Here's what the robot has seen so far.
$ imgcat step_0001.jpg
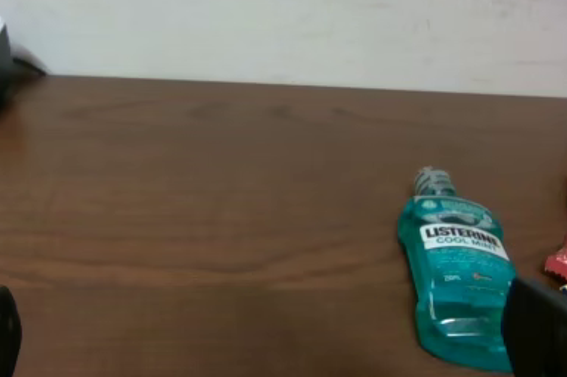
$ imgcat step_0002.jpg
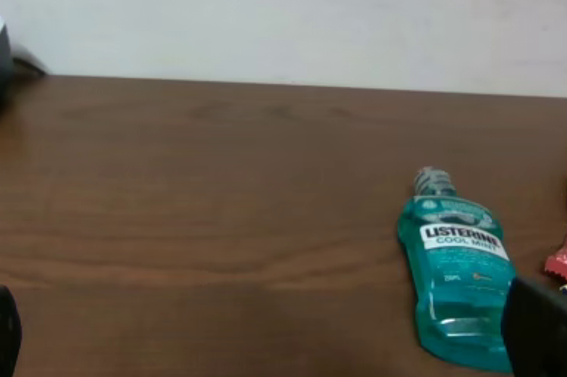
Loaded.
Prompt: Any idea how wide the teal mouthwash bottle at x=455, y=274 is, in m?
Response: 0.067 m.

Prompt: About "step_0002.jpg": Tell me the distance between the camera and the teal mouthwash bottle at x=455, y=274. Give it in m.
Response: 0.301 m.

